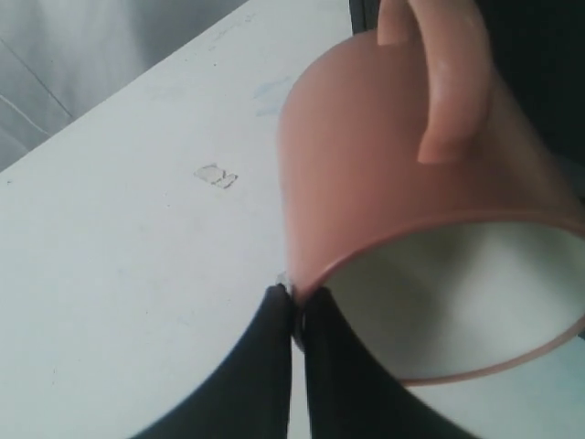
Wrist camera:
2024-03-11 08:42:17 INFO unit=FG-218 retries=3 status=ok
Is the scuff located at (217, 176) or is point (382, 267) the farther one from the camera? the scuff located at (217, 176)
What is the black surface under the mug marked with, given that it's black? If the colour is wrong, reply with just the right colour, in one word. White
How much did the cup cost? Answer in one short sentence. The photo doesn't show what the cup cost, so I can't tell.
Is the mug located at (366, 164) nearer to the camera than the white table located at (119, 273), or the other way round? the mug
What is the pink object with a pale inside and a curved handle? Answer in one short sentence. It is a mug.
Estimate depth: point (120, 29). 0.654 meters
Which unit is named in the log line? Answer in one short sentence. The unit named in the log line is FG-218.
